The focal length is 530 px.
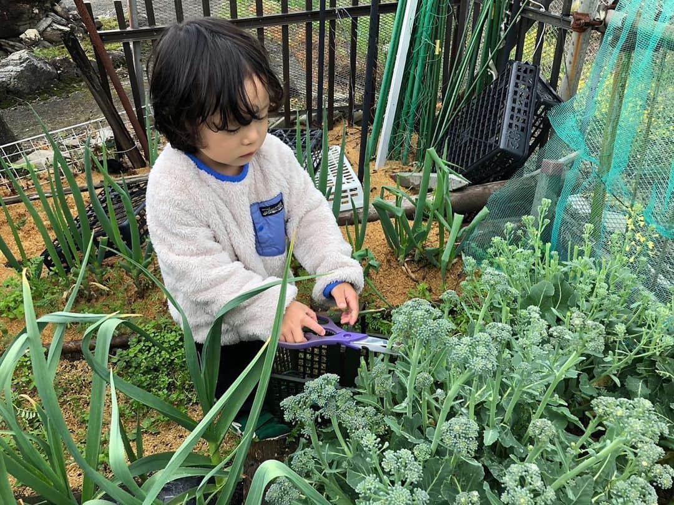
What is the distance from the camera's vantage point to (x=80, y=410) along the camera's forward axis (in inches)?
65.4

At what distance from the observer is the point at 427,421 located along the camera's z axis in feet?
3.58

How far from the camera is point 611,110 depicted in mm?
1564

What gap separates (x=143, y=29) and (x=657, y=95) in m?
2.72

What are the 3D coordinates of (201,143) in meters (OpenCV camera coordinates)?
(-0.31, -0.25, 1.24)

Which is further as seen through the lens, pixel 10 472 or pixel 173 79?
pixel 173 79

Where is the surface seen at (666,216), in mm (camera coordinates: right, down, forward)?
(843, -92, 1362)

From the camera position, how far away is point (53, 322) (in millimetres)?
890

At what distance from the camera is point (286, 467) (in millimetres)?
788

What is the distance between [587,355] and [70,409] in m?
1.50

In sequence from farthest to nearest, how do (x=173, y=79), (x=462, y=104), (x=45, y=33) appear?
(x=45, y=33), (x=462, y=104), (x=173, y=79)

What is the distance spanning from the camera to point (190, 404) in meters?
1.67

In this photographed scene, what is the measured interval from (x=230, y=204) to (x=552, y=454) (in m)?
0.91

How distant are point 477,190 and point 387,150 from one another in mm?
1082

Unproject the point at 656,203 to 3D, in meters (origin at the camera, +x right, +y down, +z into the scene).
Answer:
(0.84, -0.13, 1.40)

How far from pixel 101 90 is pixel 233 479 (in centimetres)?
241

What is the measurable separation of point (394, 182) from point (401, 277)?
1156mm

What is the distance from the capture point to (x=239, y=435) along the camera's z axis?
5.01ft

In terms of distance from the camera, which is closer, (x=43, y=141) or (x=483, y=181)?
(x=483, y=181)

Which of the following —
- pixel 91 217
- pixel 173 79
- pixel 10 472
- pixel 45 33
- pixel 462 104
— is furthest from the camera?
pixel 45 33

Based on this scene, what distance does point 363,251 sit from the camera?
185 centimetres

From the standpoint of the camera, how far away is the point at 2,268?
2227 millimetres

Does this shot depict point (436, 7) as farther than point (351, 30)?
No
